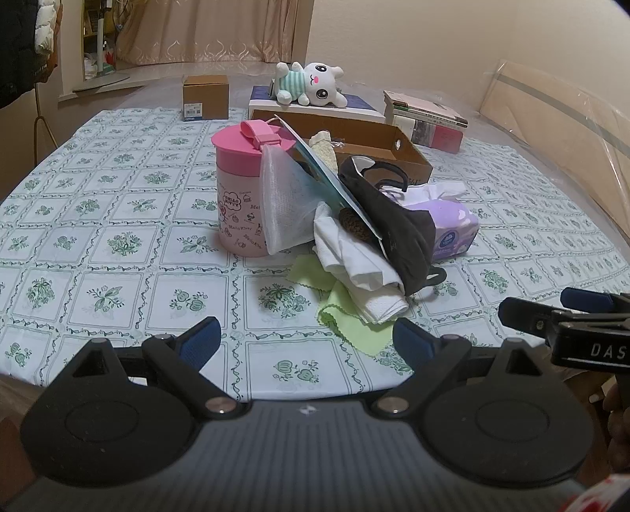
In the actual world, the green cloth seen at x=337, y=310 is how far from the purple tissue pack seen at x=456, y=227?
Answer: 0.194 m.
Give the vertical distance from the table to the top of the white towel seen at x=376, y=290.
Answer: 0.067 m.
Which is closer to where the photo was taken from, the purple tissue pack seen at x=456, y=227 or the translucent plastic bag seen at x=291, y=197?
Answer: The translucent plastic bag.
